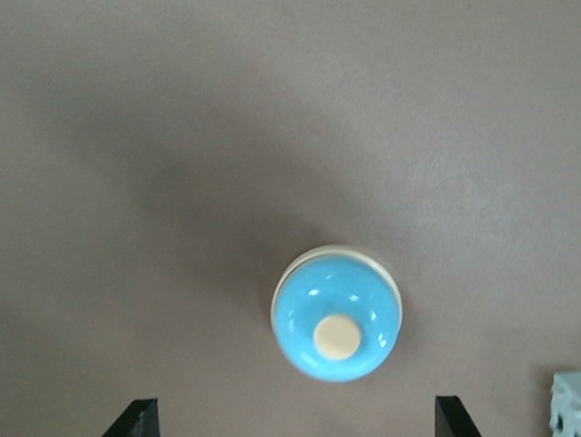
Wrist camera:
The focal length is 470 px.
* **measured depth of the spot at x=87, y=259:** 243 millimeters
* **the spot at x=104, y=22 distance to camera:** 228 millimeters
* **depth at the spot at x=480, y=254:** 223 millimeters
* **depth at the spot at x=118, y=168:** 236 millimeters
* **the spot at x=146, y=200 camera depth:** 236 millimeters
